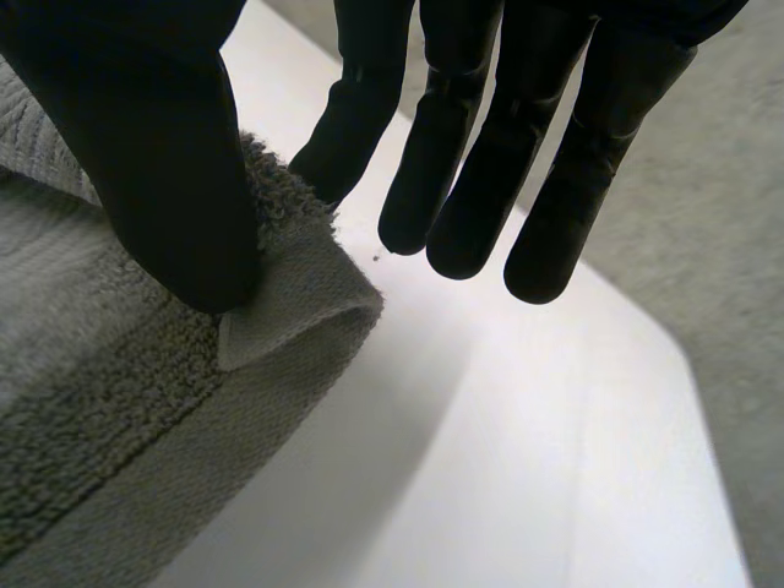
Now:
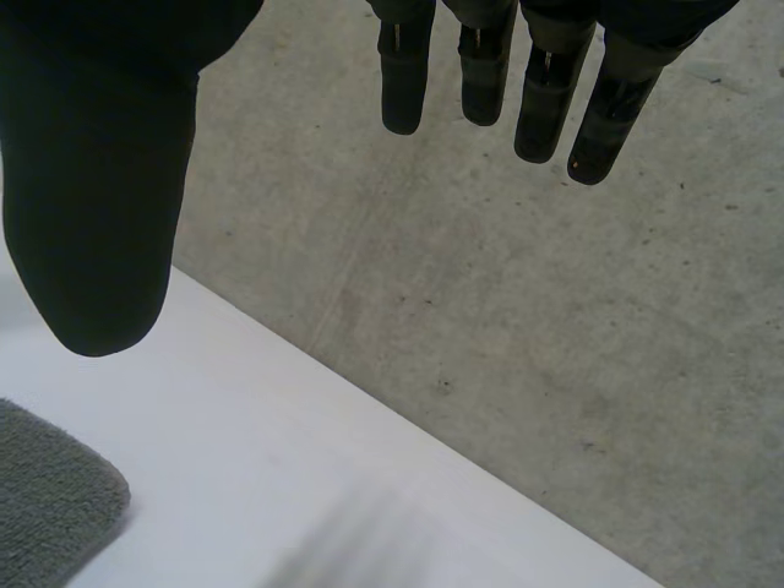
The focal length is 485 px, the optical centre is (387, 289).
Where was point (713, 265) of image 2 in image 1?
out of view
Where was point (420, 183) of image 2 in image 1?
out of view
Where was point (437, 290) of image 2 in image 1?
out of view
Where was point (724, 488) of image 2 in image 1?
[736, 190]
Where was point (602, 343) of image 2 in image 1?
out of view
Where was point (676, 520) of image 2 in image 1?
[665, 227]
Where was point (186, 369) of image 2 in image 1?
out of view
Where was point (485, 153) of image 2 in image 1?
out of view
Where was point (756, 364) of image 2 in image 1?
out of view
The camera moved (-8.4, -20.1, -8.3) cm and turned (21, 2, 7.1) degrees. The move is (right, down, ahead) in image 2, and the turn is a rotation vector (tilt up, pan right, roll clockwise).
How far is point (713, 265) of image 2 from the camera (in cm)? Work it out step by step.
Match in image 1: out of view, so can't triangulate
Depth ≈ 56.6 cm
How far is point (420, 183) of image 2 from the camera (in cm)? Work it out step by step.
Match in image 1: out of view, so can't triangulate
Depth ≈ 67.7 cm
